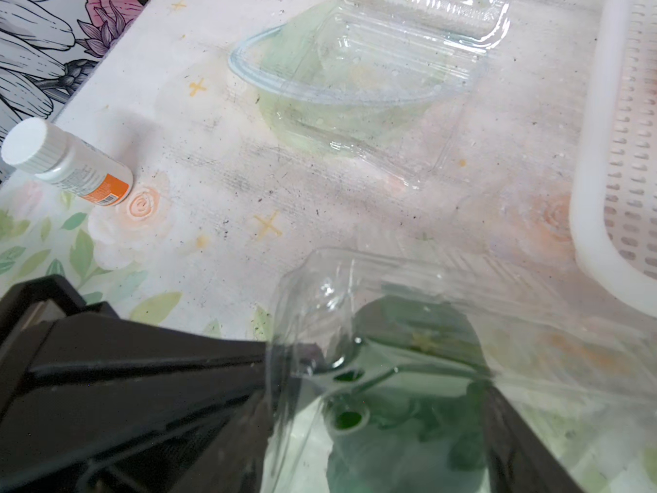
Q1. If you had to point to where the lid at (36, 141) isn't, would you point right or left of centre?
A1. right

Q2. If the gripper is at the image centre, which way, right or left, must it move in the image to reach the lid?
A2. left

